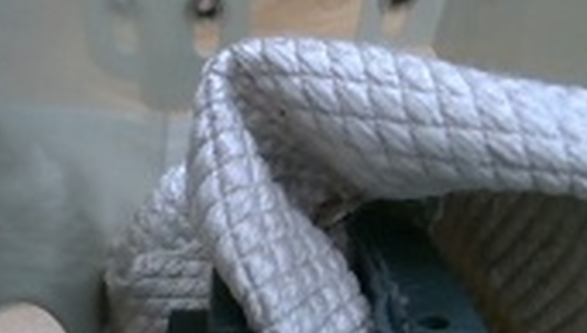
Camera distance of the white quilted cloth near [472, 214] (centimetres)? Roughly 10.9 centimeters
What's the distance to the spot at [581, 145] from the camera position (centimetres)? Roughly 8.7 centimeters
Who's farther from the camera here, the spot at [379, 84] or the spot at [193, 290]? The spot at [193, 290]
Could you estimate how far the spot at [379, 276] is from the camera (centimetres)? Roughly 9.0 centimeters
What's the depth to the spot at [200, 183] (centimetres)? Roughly 8.8 centimeters
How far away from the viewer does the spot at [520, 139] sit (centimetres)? Roughly 8.6 centimeters
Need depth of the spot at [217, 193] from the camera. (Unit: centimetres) Roughly 8.6 centimeters
